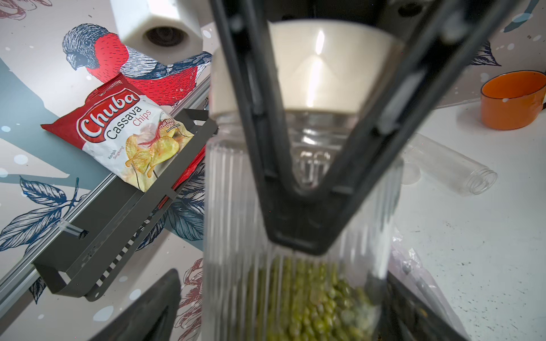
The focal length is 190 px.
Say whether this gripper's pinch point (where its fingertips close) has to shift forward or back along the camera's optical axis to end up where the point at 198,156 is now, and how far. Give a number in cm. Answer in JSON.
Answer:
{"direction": "forward", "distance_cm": 34.5}

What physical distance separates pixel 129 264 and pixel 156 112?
0.359m

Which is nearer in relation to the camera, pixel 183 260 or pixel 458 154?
pixel 458 154

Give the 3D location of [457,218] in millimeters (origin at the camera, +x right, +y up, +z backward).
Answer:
(369, -97, -379)

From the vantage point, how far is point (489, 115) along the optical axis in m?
0.434

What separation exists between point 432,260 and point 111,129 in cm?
67.7

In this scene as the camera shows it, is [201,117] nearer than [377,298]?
No

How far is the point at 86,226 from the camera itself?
38.1 centimetres

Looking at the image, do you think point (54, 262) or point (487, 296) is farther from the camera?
point (54, 262)

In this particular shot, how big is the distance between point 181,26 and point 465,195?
0.552 m

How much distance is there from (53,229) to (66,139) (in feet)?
0.578

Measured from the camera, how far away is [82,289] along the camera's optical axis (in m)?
0.297

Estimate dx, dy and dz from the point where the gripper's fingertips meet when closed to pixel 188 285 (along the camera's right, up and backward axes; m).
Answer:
(-0.248, -0.279, -0.473)

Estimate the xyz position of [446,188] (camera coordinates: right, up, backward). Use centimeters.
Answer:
(38.7, -4.5, -42.3)

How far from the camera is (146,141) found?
1.362ft

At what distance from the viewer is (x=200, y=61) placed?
24.40 inches

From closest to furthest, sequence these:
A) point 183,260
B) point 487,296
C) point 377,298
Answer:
point 377,298 → point 487,296 → point 183,260

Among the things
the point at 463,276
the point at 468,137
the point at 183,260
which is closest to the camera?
the point at 463,276

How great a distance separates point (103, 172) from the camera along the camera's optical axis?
1.467ft

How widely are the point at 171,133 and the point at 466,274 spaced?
0.609 meters

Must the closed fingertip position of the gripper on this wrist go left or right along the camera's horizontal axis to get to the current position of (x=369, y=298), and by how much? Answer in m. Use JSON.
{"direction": "right", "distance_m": 0.031}

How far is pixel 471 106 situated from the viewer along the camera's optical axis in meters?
0.511

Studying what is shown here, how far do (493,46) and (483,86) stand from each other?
13.8cm

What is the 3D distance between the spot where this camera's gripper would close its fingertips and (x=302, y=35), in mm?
94

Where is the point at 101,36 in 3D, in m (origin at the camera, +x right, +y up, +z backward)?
(-0.403, 0.288, -0.453)

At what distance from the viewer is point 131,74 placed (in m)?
0.491

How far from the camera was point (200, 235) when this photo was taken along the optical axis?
604 mm
